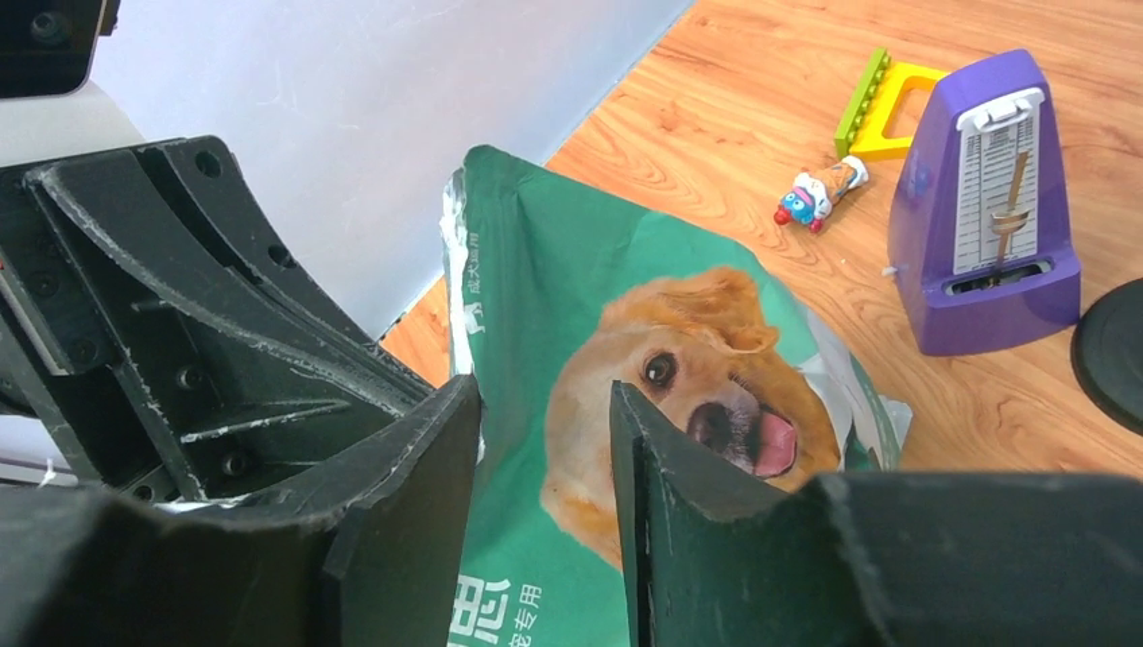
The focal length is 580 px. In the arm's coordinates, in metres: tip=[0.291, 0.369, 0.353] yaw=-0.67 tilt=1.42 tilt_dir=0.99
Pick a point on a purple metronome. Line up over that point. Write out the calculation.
Purple metronome: pixel (981, 255)
Where the gripper would land: (788, 553)
Error right in the picture ≈ 0.154 m
Error up in the picture ≈ 0.144 m
Picture right, in the arm's axes = (cos(yaw), sin(yaw)) = (cos(-0.67), sin(-0.67)) = (0.784, -0.621)
Picture up, in the arm's axes = (-sin(yaw), cos(yaw)) = (0.621, 0.784)
Move = error right · picture right + error up · picture up = 0.154 · (0.784, -0.621) + 0.144 · (0.621, 0.784) = (0.210, 0.017) m
Target = tip + move = (0.291, 0.369) + (0.210, 0.017) = (0.501, 0.386) m
Distance to move = √(0.210² + 0.017²) = 0.211 m
Lined up before the move (within 0.02 m)? 0.211 ≥ 0.02, so no
